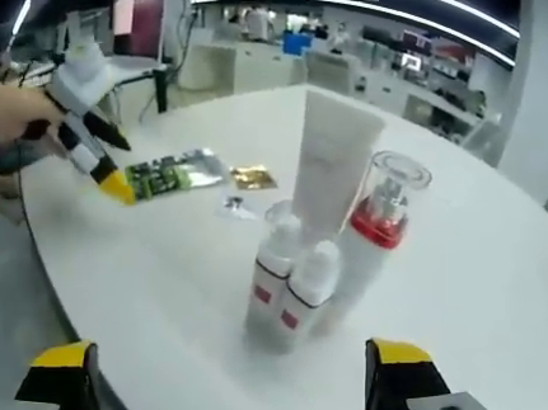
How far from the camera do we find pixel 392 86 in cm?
205.0

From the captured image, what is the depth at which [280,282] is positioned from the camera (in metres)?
0.183

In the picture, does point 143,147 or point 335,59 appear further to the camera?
point 335,59

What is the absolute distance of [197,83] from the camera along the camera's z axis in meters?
3.182

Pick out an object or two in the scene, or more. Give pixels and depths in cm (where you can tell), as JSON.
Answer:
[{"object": "white round table", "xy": [491, 290]}, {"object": "pack", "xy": [167, 173], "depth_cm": 41.3}, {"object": "tall white tube", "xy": [332, 156], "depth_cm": 18.4}]

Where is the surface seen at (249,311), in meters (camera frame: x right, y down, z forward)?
(-0.021, 0.102, 0.243)

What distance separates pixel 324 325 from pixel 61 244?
0.328m

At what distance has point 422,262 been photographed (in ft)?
1.098

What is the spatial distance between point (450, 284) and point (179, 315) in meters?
0.348

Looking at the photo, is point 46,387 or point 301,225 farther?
point 301,225

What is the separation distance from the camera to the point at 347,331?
0.239 m

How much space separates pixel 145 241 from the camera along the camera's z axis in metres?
0.295

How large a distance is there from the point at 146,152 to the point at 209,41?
3.344 m

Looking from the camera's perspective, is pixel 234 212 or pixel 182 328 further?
pixel 234 212

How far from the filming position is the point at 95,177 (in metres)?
0.251

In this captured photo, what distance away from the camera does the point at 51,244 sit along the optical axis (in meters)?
0.260

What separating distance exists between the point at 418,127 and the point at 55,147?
1.118 m

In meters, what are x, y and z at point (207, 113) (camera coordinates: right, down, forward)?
(-0.170, -0.249, 0.682)
